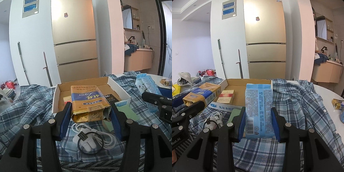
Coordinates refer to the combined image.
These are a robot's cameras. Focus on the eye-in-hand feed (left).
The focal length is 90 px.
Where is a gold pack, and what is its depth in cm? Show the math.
Position in the image: (89, 103)
Endpoints: (72, 104), (109, 103)
Span in the image = sqrt((109 - 72)**2 + (104 - 103)**2) = 37 px
Real span ~ 4.8 cm
Depth = focal length * real span / span in the image = 90 * 4.8 / 37 = 11.7 cm
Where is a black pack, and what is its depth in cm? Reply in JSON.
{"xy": [110, 97], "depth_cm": 30.1}
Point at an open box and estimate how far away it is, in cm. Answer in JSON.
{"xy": [118, 87], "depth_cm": 33.6}
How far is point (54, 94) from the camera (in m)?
0.299
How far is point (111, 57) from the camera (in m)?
1.301
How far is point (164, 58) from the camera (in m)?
1.427
